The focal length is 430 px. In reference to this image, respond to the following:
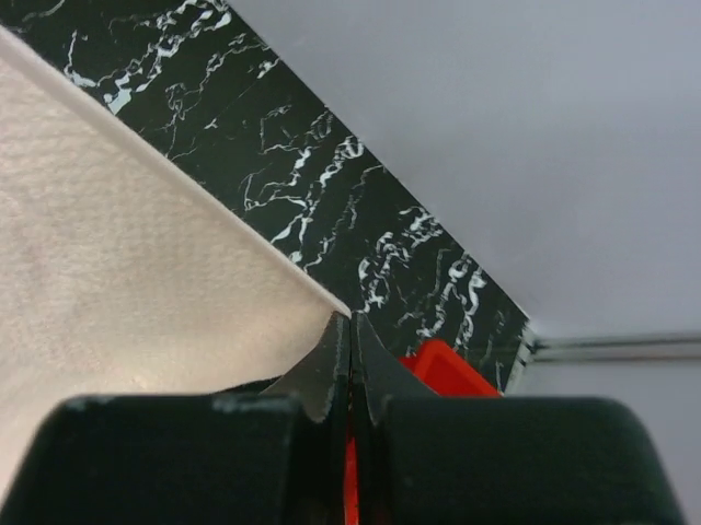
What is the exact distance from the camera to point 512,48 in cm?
37.2

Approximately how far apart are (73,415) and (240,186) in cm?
42.7

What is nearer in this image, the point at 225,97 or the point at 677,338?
the point at 225,97

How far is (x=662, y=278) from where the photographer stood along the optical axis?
48.5 centimetres

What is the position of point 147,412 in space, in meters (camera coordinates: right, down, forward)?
(-0.016, 0.012, 0.034)

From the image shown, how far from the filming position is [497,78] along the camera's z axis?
399 mm

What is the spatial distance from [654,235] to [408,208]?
275 millimetres

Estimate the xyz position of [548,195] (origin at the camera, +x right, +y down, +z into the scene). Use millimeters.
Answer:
(214, -80, 473)

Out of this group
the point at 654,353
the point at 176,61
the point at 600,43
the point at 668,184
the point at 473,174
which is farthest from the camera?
the point at 654,353

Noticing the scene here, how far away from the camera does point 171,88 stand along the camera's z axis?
41.8 cm

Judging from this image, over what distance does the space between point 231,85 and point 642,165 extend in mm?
416

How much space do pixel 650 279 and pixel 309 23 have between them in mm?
479

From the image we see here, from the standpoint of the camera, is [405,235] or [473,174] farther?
[405,235]

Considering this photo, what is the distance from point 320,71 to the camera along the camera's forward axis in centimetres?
49.0

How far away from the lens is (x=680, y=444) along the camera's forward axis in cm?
47.7

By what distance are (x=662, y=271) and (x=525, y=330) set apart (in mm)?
216

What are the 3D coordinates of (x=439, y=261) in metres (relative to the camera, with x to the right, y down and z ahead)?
(0.114, -0.007, 0.575)

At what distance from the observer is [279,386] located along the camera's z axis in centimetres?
8.7

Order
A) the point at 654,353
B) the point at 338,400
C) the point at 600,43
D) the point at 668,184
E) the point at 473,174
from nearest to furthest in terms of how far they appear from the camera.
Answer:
the point at 338,400, the point at 600,43, the point at 668,184, the point at 473,174, the point at 654,353

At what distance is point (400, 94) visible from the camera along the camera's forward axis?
46.4 centimetres

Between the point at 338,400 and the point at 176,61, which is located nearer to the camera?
the point at 338,400

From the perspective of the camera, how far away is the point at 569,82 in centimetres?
37.1

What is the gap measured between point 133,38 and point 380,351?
0.442 meters
